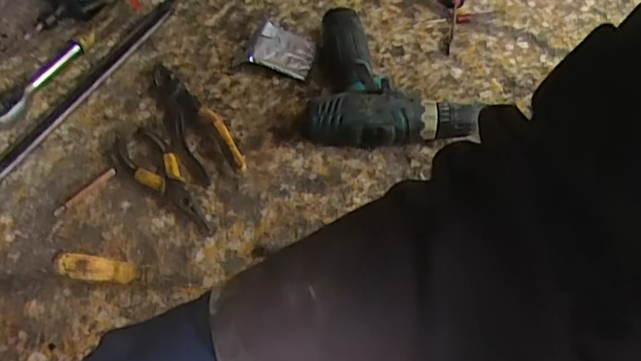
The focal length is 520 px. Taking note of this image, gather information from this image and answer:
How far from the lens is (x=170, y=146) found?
0.590m

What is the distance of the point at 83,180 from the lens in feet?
1.868

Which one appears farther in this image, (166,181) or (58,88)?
(58,88)

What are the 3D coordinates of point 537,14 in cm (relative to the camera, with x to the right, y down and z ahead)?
(32.1, -24.5, 76.9)

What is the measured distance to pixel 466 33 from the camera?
2.424ft

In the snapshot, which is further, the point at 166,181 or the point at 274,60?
the point at 274,60

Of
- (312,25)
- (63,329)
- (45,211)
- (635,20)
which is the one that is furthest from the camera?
(312,25)

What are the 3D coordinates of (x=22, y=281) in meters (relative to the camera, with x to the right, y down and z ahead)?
(-0.287, 0.098, 0.502)

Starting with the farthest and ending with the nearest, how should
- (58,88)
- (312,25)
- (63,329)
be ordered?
(312,25) > (58,88) > (63,329)

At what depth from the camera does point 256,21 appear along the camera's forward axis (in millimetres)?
737

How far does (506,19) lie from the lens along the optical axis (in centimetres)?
76.7

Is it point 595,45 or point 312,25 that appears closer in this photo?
point 595,45

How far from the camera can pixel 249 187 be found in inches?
22.20

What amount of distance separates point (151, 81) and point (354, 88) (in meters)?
0.260

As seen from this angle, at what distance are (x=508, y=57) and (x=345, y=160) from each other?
0.288m

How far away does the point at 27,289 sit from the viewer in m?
0.497

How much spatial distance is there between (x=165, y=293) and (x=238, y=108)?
24.7 cm

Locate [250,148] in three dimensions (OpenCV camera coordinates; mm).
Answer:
(-81, -36, 599)

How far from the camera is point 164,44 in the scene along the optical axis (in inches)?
27.71

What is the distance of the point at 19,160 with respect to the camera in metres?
0.575

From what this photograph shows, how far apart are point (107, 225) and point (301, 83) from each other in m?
0.285

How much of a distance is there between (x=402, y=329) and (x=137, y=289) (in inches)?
14.88

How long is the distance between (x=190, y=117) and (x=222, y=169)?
81 mm
